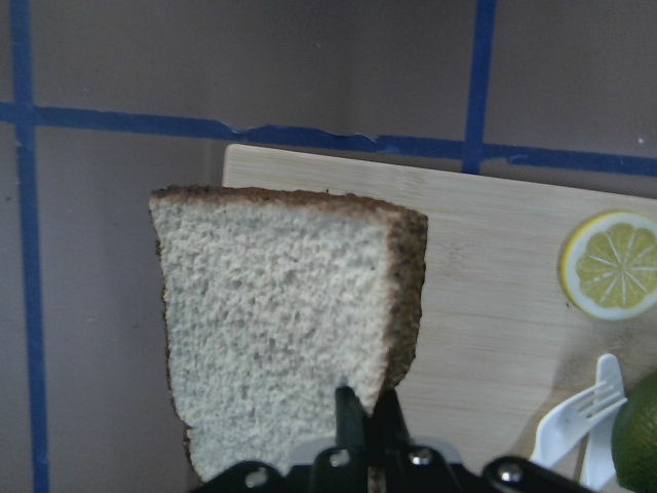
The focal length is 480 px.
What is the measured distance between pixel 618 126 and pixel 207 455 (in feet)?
0.923

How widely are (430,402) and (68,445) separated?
243mm

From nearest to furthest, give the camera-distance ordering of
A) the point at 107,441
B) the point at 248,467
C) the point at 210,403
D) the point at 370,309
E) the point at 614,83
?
the point at 248,467 → the point at 370,309 → the point at 210,403 → the point at 614,83 → the point at 107,441

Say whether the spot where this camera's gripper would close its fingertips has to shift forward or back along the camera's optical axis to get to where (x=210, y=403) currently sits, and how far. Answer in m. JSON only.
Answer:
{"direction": "forward", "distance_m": 0.034}

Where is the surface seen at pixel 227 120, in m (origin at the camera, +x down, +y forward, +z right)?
(-0.074, 0.282, -0.061)

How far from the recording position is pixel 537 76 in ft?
0.899

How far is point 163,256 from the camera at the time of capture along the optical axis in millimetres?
191

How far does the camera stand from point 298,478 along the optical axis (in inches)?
4.48

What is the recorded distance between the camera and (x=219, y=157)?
28.5 cm

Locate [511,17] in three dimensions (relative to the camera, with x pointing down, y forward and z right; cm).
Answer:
(-12.9, 26.9, 10.2)

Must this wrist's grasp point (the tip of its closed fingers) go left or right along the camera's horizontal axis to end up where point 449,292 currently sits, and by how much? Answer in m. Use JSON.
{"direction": "right", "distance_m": 0.057}

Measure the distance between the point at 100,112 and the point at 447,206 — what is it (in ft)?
0.694

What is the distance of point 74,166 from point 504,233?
259 millimetres

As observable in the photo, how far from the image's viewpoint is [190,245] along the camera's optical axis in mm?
181

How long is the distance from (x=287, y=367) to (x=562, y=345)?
0.193 meters

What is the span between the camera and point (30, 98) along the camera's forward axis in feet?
0.919

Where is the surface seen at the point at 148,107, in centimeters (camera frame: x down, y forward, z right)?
(-8.2, 28.2, -10.8)

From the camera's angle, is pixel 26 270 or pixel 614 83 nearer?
pixel 614 83

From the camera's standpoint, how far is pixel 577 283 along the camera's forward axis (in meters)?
0.277

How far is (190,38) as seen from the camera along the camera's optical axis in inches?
10.83

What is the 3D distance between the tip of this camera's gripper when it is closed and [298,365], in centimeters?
2.9

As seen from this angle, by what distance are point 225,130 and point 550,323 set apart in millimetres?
223

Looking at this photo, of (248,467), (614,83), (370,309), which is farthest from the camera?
(614,83)

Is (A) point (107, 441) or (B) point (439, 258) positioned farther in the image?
(A) point (107, 441)

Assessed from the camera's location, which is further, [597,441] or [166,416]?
[166,416]

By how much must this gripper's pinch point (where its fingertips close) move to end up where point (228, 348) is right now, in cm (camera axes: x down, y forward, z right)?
(-1.9, 2.1, -5.0)

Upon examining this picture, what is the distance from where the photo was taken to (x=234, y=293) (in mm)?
174
